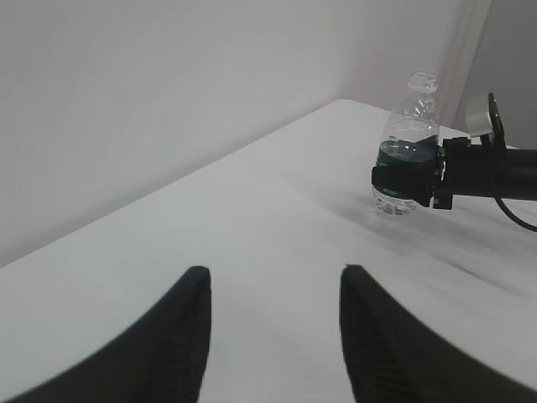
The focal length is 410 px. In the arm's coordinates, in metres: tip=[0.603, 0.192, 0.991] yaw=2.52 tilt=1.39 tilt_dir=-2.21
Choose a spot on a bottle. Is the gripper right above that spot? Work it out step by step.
Bottle: pixel (409, 142)
Where the gripper would land: below the picture
Gap right in the picture ≈ 0.162 m
Gap up in the picture ≈ 0.340 m
Picture right, in the arm's axes = (cos(yaw), sin(yaw)) = (cos(2.52), sin(2.52)) = (-0.813, 0.582)
Picture up, in the arm's axes = (-sin(yaw), cos(yaw)) = (-0.582, -0.813)
Move = gap right · picture right + gap up · picture up = 0.162 · (-0.813, 0.582) + 0.340 · (-0.582, -0.813) = (-0.330, -0.182) m
Target = tip + move = (0.603, 0.192) + (-0.330, -0.182) = (0.273, 0.010) m
Length of the move = √((-0.330)² + (-0.182)²) = 0.377 m
Lined up (within 0.02 m)? 0.377 ≥ 0.02, so no
